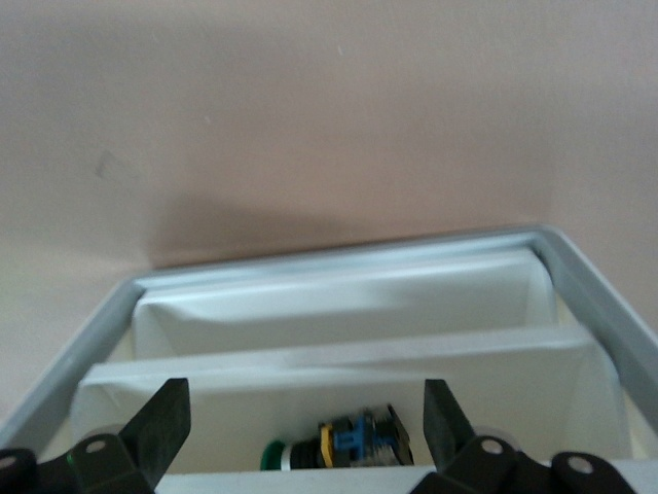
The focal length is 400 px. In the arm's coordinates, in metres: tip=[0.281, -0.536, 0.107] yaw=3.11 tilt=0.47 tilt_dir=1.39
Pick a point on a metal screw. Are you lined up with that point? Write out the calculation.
Metal screw: at (579, 463)
Spot straight below the gripper: (307, 402)
Offset right in the picture ≈ 0.075 m
Offset up in the picture ≈ 0.043 m (as if seen from straight overhead; perspective puts the point's pixel below the landing spot)
Picture right, in the arm's axes = (cos(yaw), sin(yaw)) = (cos(3.11), sin(3.11)) = (-1.000, 0.032)
Picture up, in the arm's axes = (-sin(yaw), cos(yaw)) = (-0.032, -1.000)
Move = offset right · picture right + offset up · picture up = 0.075 · (-1.000, 0.032) + 0.043 · (-0.032, -1.000) = (-0.076, -0.041) m
Target = tip + move = (0.281, -0.536) + (-0.076, -0.041) = (0.205, -0.577) m
Length of the move = √((-0.076)² + (-0.041)²) = 0.086 m
Lined up (within 0.02 m)? 0.086 ≥ 0.02, so no
